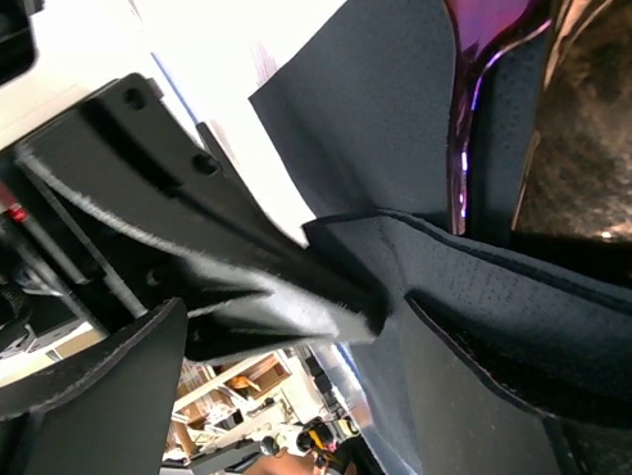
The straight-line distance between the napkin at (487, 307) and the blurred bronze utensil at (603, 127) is 0.048 metres.
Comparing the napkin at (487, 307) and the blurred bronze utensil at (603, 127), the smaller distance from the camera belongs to the blurred bronze utensil.
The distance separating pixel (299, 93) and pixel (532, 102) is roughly 0.109 metres.
